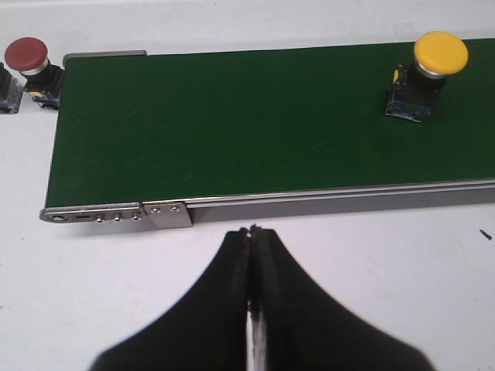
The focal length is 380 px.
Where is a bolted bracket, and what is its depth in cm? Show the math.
Location: (167, 216)
Opposite edges: (147, 214), (189, 214)
Size in the image = 189 − 147 = 42 px
True size ≈ 3.5 cm
Distance = focal length × true size / size in the image = 380 × 3.5 / 42 = 31.7 cm
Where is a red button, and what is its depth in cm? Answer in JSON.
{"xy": [26, 53], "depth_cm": 35.5}
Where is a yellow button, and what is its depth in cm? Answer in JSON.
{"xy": [441, 52], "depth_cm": 29.4}
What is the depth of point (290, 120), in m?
0.339
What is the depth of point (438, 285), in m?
0.350
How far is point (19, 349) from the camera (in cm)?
32.0
